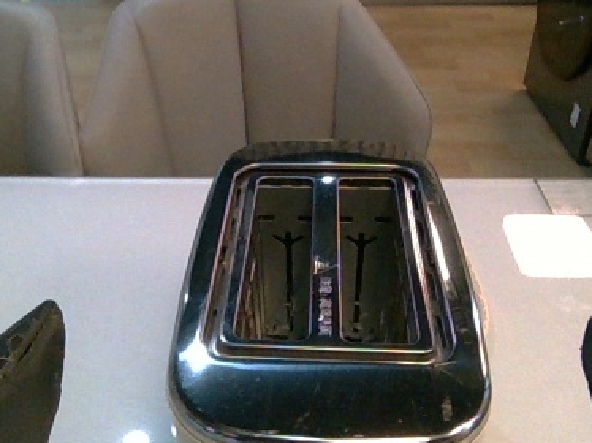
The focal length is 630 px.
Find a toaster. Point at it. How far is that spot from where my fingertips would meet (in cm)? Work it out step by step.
Where the fingertips would meet: at (319, 327), depth ≈ 10.0 cm
Toaster: at (331, 388), depth ≈ 27.8 cm
Forward = object depth - fingertip depth = 27.8 - 10.0 = 17.8 cm
Right of the fingertips ≈ 1.9 cm
Down from the fingertips ≈ 6.7 cm
Straight-line distance = sqrt(forward^2 + right^2 + down^2) = sqrt(17.8^2 + 1.9^2 + 6.7^2) = 19.1 cm
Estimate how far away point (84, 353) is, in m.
0.545
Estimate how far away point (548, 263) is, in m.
0.635
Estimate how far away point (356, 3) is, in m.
0.940
